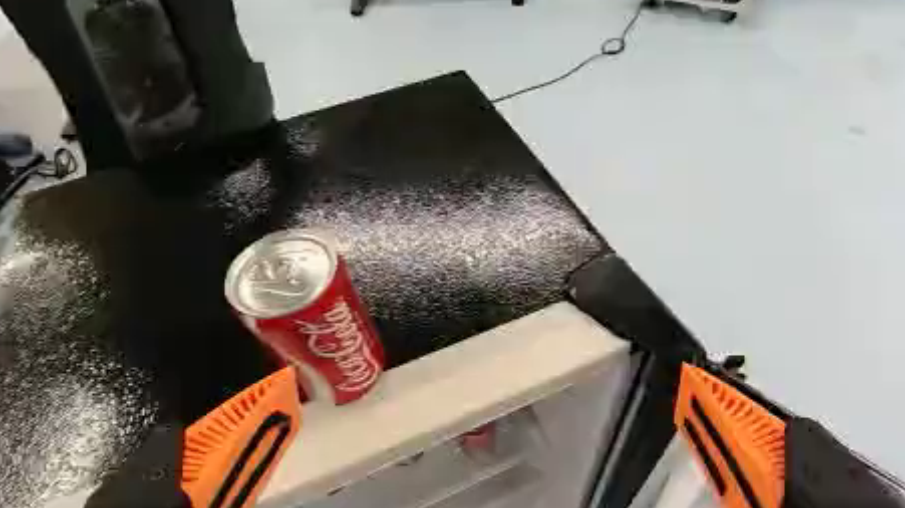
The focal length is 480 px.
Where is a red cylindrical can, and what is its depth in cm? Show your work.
Position in the image: (291, 294)
Opposite edges: (261, 339), (358, 295)
Size in pixels = √((358 - 261)² + (339 - 295)²) = 107 px
Actual size ≈ 5.0 cm
Depth = focal length · actual size / size in pixels = 480 · 5.0 / 107 = 22.4 cm
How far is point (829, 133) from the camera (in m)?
1.718
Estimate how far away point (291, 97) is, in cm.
210.8
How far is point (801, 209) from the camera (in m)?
1.492
